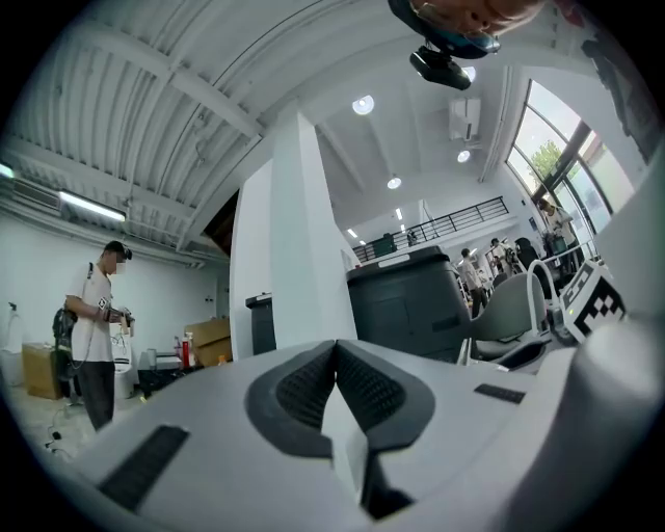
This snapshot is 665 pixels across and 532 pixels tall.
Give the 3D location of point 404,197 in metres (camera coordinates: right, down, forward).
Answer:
(2.892, -2.742, 5.817)

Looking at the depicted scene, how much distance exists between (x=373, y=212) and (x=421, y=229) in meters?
2.075

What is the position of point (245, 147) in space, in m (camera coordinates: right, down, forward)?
(-0.823, -1.103, 1.147)

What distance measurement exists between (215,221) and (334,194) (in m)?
5.189

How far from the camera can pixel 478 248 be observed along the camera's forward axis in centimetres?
528.9

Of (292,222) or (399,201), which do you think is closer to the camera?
(292,222)

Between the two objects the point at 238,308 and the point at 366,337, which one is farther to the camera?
the point at 238,308

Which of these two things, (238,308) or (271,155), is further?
(271,155)

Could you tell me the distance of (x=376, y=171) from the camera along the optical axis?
560.8cm

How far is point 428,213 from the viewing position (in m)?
5.626

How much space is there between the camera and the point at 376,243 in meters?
6.421

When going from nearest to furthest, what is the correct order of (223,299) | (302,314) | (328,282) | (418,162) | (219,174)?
(302,314) < (328,282) < (219,174) < (223,299) < (418,162)

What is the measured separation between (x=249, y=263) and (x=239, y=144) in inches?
49.49

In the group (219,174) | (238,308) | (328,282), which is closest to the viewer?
(328,282)

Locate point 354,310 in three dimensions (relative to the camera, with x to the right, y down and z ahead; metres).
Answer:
(0.097, 0.210, 0.704)

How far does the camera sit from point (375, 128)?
3.947m

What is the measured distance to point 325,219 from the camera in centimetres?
67.6

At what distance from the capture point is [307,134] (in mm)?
846

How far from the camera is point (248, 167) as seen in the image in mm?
1359

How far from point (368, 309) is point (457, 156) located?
746.3 cm

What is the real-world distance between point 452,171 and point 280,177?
7.662m

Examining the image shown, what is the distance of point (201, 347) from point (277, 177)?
1474 mm

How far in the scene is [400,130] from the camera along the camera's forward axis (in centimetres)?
398.0
